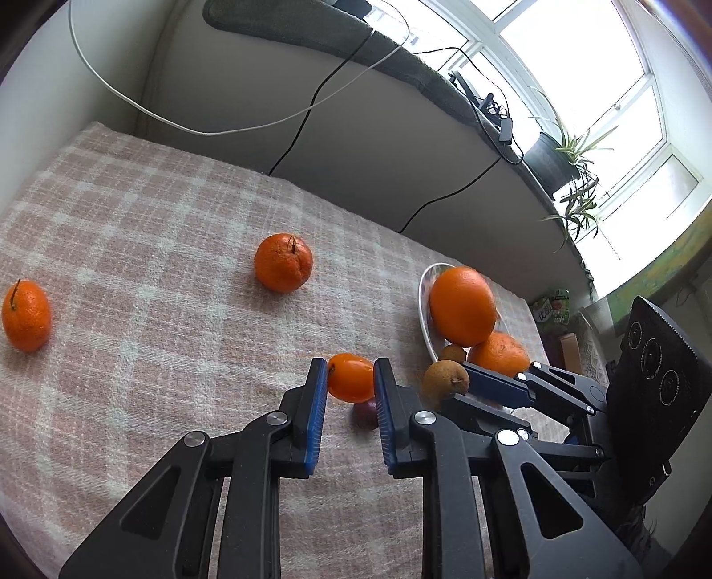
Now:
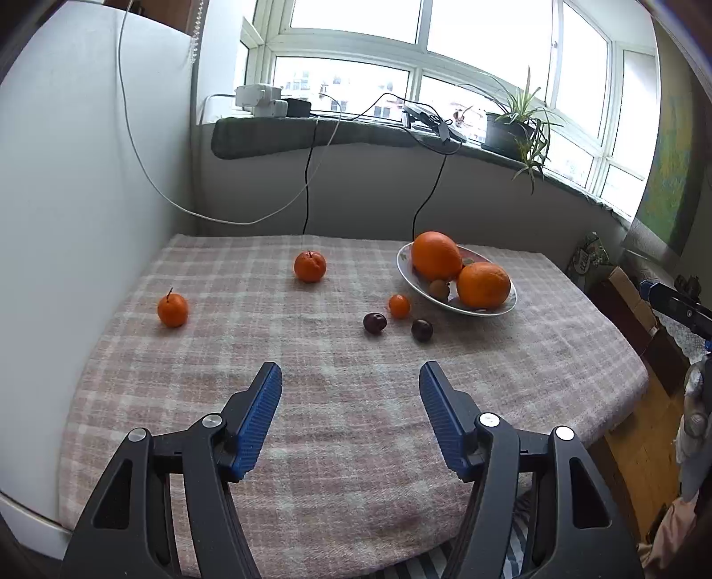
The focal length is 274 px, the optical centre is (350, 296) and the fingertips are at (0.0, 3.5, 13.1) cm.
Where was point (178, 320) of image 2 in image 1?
[31, 344]
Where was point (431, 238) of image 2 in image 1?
[470, 281]
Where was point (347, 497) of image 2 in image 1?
out of view
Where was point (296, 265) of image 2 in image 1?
[260, 253]
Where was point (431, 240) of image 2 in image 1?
[470, 285]
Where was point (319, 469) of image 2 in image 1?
out of view
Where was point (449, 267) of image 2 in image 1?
[477, 334]
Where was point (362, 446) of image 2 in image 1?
out of view
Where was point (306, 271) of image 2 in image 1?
[278, 276]
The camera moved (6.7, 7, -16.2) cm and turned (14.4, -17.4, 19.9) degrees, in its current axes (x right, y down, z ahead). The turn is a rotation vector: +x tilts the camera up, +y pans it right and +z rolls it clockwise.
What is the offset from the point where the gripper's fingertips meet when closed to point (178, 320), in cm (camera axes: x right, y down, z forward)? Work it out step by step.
Same point in image 1: (31, 344)
Lens distortion: too large to triangulate
Depth by eye ≈ 25.4 cm
Right of the camera ≈ -18.6 cm
Down from the camera ≈ 2.6 cm
From the fingertips = (right, down, depth) - fingertips = (-18.6, 2.6, 25.4) - (0.0, 3.5, 13.1) = (-18.6, -0.9, 12.3) cm
Would the fingertips close on that exact spot? no
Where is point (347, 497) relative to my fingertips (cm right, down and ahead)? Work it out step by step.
Same point in image 1: out of view, so can't triangulate
Depth by eye ≈ 15.3 cm
Right of the camera ≈ -0.2 cm
Down from the camera ≈ 14.0 cm
From the fingertips = (right, down, depth) - fingertips = (-0.2, 14.0, 15.3) - (0.0, 3.5, 13.1) = (-0.2, 10.5, 2.2) cm
Would the fingertips close on that exact spot? no
